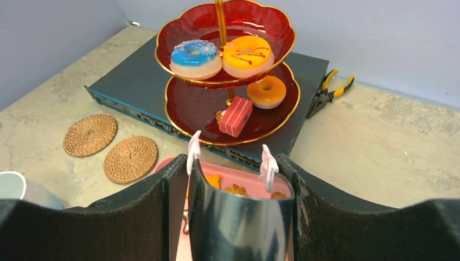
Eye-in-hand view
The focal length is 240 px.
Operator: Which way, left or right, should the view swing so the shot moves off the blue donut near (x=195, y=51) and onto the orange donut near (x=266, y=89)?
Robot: right
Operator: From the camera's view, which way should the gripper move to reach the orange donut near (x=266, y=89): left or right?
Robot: right
